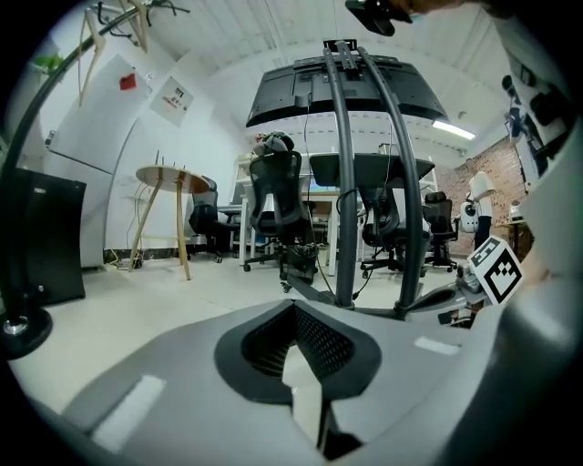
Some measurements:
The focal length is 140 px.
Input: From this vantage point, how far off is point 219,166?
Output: approx. 6.8 feet
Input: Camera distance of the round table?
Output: approx. 2.4 feet
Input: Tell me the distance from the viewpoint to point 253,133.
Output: approx. 9.4 feet
